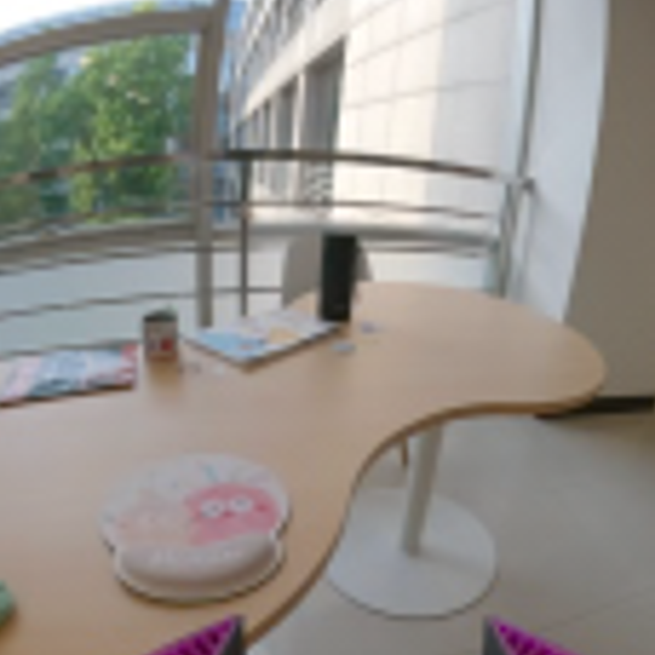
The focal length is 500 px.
Tell me the distance between the railing seen at (123,226) and the round pale disc seen at (198,531).
=> ~6.6 ft
Which of the two, the point at (519,192) or the curved wooden table seen at (66,479), is further from the camera?
=> the point at (519,192)
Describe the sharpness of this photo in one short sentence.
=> The photo is blurry, with little fine detail visible.
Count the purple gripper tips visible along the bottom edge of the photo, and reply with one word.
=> Two
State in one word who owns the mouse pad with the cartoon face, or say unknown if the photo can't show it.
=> Unknown
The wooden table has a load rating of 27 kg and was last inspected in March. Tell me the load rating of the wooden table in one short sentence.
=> The wooden table has a load rating of 27 kg.
